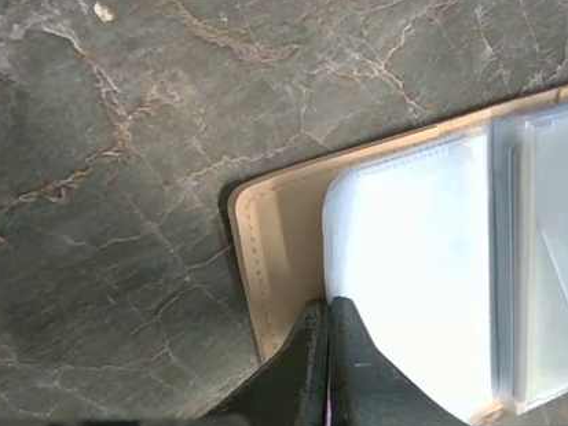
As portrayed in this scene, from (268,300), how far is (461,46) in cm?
8.1

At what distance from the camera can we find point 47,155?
0.116 meters

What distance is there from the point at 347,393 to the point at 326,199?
0.065 metres

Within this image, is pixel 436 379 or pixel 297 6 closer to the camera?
pixel 297 6

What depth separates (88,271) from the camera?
0.126m

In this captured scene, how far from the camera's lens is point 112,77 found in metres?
0.118

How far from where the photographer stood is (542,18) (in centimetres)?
16.0

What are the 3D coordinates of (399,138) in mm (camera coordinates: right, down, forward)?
(29, -19, 149)

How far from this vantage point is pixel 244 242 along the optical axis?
0.138 m

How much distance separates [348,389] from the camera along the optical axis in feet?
0.287

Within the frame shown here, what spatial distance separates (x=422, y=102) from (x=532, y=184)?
4.0 cm

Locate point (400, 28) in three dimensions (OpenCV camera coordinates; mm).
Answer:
(28, -44, 142)

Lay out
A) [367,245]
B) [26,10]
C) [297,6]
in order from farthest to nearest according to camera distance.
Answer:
[367,245]
[297,6]
[26,10]

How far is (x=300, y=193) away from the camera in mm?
140

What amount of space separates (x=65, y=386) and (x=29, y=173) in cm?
4.7

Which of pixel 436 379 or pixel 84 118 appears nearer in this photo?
pixel 84 118

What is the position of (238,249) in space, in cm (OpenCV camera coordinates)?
(-1.0, 0.9, 13.8)

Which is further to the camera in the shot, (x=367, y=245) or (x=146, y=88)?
(x=367, y=245)

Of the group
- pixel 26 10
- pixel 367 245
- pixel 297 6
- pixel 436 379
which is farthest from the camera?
pixel 436 379

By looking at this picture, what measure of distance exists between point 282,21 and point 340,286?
0.065 m

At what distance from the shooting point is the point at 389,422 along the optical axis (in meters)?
0.074

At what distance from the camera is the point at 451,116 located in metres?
0.155

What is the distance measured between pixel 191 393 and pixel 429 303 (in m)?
0.069
